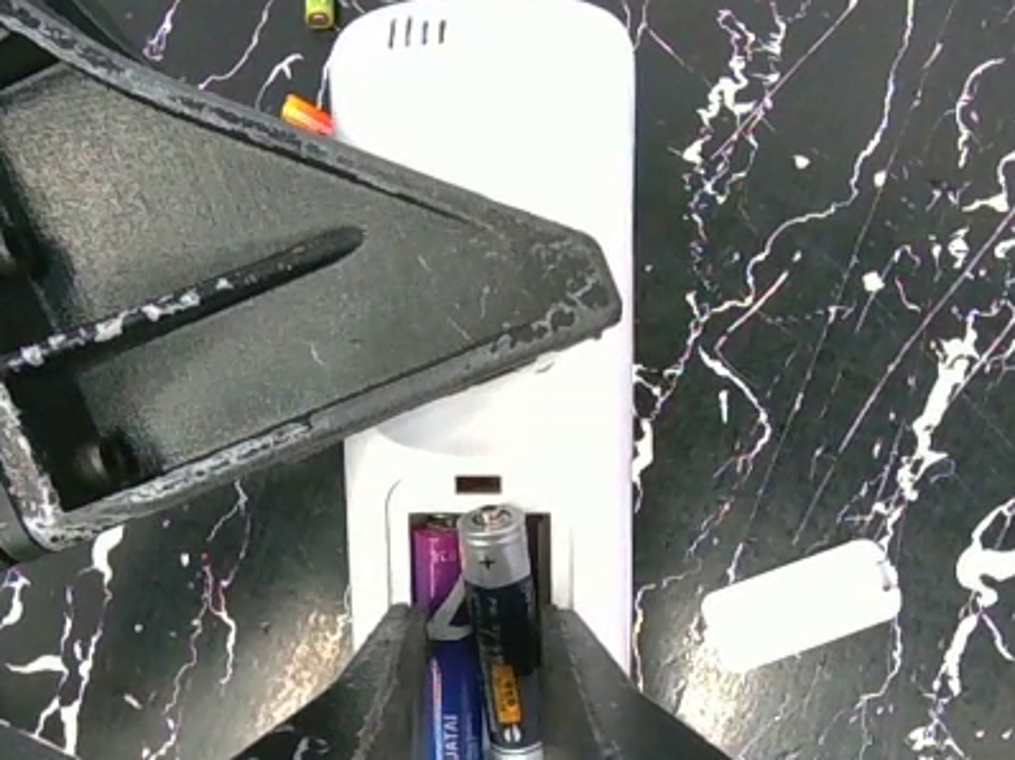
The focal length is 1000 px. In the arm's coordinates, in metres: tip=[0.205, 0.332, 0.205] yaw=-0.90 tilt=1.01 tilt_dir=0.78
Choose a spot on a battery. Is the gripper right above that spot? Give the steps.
Battery: pixel (452, 697)
Going straight down, the gripper lands at: (487, 640)
Offset right in the image: about -0.005 m
Offset up in the image: about -0.008 m
Image right, in the arm's axes = (cos(yaw), sin(yaw)) = (cos(-0.90), sin(-0.90)) = (0.622, -0.783)
Image up, in the arm's axes = (-sin(yaw), cos(yaw)) = (0.783, 0.622)
Move = offset right * image right + offset up * image up = -0.005 * (0.622, -0.783) + (-0.008) * (0.783, 0.622) = (-0.009, -0.001) m
New position = tip + move = (0.205, 0.332) + (-0.009, -0.001) = (0.196, 0.331) m
Length of the move = sqrt((-0.009)^2 + (-0.001)^2) = 0.009 m
Lined up (within 0.02 m)? 0.009 < 0.02, so yes
